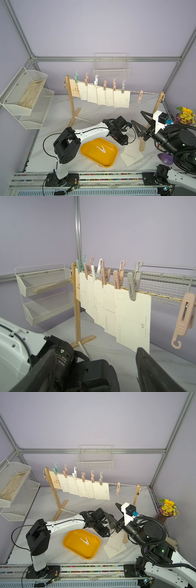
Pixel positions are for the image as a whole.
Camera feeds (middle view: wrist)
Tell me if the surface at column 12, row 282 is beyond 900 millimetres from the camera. Nope.
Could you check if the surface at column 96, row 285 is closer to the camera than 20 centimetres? Nope.
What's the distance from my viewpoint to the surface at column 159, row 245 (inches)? 21.6 inches.
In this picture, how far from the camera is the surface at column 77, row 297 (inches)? 20.5 inches.
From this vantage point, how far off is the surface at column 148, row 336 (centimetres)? 23.6 centimetres.
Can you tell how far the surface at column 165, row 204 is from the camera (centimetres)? 49.2 centimetres.
